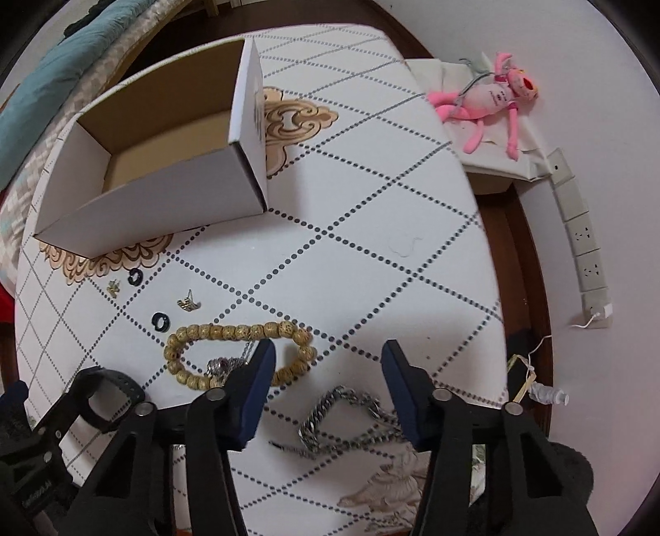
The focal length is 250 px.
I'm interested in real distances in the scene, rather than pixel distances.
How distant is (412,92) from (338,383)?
0.258m

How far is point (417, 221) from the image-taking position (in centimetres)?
16.2

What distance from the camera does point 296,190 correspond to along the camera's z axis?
164 mm

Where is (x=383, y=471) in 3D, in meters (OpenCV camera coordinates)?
(0.037, 0.128, 0.132)

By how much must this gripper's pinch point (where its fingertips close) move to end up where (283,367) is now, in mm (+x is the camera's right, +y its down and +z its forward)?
(-27, 15, 13)

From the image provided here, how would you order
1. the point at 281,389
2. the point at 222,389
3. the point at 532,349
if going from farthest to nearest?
the point at 532,349
the point at 281,389
the point at 222,389

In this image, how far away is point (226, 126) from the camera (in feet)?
0.560

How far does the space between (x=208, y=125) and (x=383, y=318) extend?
8.22 inches

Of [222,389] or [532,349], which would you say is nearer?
[222,389]

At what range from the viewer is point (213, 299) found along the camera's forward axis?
15.0 centimetres

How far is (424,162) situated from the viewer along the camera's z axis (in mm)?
171

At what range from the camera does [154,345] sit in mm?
144

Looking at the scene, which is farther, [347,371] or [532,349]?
[532,349]

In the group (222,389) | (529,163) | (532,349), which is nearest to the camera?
(222,389)

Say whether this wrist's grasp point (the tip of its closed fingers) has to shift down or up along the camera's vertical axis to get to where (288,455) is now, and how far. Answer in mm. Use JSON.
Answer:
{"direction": "down", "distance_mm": 76}

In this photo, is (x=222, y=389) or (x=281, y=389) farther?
(x=281, y=389)

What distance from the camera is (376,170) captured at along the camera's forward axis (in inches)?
6.62

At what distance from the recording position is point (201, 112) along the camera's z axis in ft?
0.558

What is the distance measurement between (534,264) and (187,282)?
804mm

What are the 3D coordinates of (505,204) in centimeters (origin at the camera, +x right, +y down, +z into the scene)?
(55.9, -23.8, 63.2)

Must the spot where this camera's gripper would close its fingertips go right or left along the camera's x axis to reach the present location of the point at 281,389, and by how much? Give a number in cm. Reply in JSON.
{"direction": "left", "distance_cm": 2.9}

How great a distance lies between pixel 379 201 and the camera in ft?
0.537

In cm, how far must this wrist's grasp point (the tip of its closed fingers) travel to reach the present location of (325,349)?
1.8

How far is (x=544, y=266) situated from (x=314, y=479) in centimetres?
75.4

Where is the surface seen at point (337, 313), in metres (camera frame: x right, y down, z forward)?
(0.006, 0.020, 0.150)

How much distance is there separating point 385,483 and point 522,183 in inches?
31.07

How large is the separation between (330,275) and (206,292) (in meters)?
0.081
